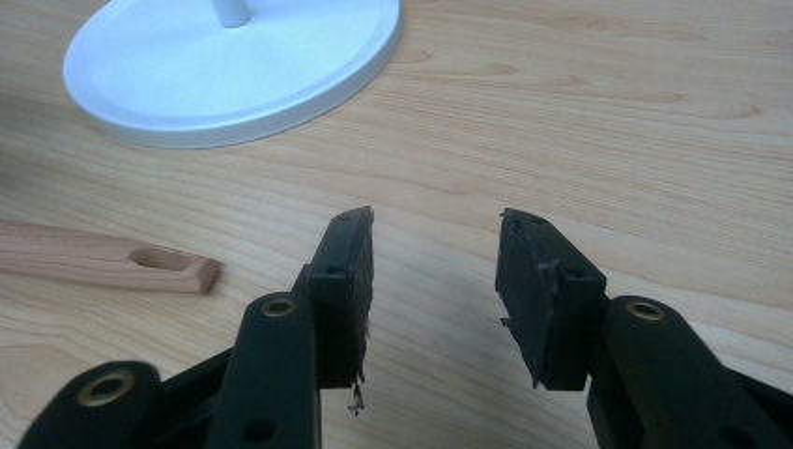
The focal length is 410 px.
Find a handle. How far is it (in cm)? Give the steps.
Location: (45, 251)
Opposite edges: (103, 284), (110, 236)
Size in pixels = √((110 - 103)² + (284 - 236)²) = 49 px
Real size ≈ 1.9 cm
Depth = focal length × real size / size in pixels = 410 × 1.9 / 49 = 15.9 cm
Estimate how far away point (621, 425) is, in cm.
6.3
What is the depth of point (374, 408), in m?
0.13
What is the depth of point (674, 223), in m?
0.16
